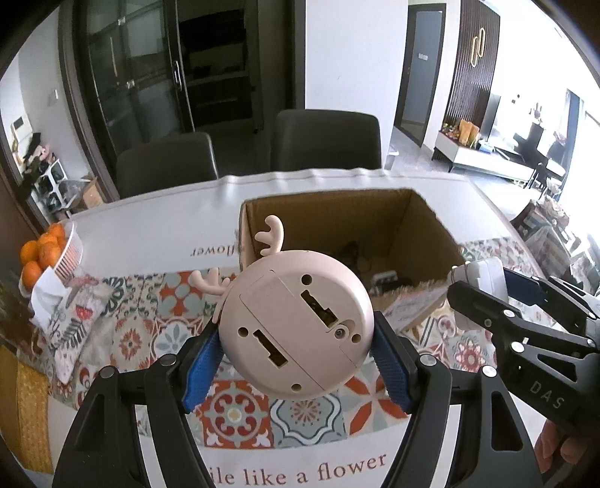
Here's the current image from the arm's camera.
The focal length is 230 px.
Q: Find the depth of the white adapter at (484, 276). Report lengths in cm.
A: 11.0 cm
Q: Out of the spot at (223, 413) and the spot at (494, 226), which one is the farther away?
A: The spot at (494, 226)
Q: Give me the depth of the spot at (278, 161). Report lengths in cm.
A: 72.4 cm
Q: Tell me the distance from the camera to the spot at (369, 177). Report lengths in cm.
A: 57.9 cm
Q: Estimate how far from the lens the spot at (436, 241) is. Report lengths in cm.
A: 25.5 cm
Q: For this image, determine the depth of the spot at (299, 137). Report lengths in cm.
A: 68.5 cm
